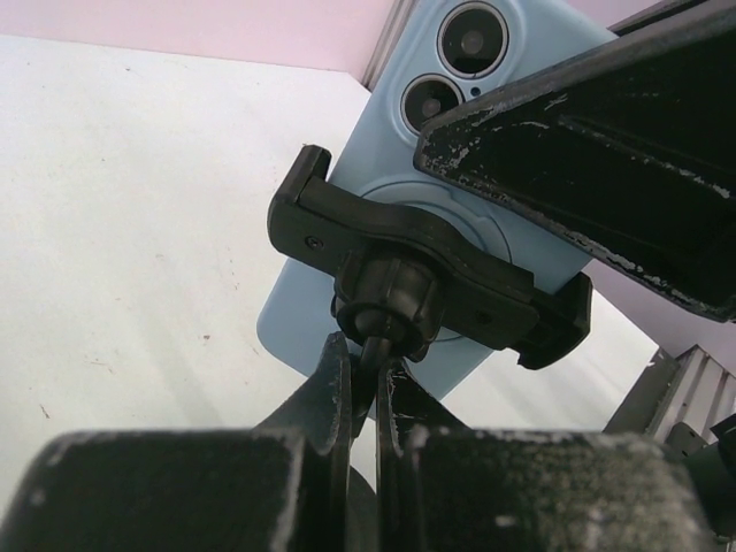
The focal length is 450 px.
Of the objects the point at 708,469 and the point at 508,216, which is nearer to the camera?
the point at 508,216

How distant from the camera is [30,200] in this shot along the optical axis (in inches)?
13.54

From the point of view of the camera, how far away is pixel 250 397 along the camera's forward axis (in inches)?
12.00

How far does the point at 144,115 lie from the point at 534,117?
1.628 ft

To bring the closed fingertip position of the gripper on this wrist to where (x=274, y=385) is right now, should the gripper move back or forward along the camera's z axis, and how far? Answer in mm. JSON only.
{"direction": "forward", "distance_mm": 169}

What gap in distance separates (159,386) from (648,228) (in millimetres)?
281

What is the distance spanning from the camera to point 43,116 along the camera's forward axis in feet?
1.37

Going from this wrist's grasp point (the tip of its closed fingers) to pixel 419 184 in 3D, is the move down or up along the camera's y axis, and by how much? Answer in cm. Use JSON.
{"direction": "up", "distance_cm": 4.5}

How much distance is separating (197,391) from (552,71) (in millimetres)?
275

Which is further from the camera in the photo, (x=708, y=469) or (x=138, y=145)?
(x=138, y=145)

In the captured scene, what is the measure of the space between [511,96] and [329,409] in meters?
0.08

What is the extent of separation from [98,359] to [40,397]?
0.04 metres

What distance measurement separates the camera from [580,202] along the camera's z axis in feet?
0.35

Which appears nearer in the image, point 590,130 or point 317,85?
point 590,130

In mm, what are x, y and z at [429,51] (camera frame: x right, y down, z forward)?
(14, -58, 112)

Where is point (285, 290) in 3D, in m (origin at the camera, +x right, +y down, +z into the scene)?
(-0.032, 0.004, 0.169)

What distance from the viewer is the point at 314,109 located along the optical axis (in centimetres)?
67.3

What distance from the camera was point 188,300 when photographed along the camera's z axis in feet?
1.11

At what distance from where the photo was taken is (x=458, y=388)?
15.45 inches

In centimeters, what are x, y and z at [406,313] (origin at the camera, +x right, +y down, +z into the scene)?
(0.9, 0.9, 11.6)

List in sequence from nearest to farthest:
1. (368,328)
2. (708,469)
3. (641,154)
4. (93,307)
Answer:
(641,154) < (368,328) < (93,307) < (708,469)

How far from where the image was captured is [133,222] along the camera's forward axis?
37.1cm

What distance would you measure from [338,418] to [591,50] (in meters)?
0.10

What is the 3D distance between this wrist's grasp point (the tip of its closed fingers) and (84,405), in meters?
0.20

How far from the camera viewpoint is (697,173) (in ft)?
0.31

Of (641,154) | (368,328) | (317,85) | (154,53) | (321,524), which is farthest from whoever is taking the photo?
(317,85)

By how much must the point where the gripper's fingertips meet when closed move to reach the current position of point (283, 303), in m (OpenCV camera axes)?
(-0.032, -0.009, 0.023)
